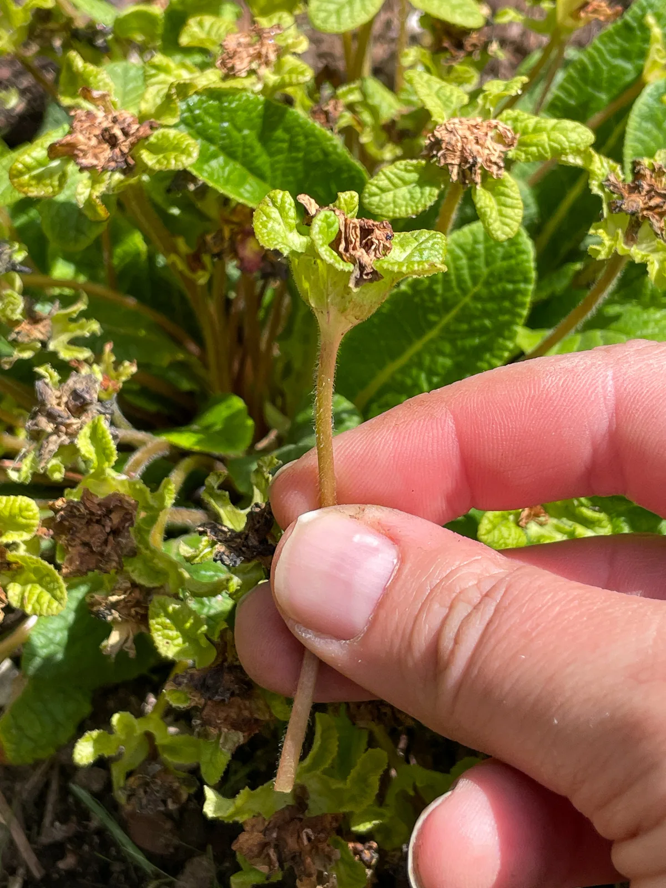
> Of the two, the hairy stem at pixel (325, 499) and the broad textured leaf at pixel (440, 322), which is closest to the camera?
the hairy stem
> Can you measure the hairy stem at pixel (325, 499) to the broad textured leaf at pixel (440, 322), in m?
0.059 meters
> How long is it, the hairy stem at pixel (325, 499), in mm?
57 millimeters
